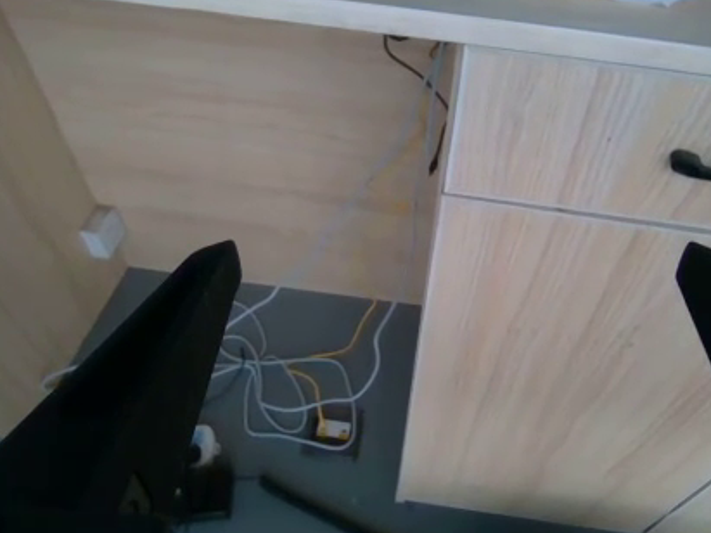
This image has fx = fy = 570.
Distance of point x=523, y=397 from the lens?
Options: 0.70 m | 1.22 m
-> 0.70 m
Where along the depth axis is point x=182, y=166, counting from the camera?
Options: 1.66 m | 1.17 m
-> 1.17 m
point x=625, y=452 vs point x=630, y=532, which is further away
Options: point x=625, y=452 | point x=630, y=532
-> point x=630, y=532
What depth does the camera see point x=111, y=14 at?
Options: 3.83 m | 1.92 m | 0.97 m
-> 0.97 m
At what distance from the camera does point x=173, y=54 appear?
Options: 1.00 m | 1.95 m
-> 1.00 m
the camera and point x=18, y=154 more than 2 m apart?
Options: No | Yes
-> No
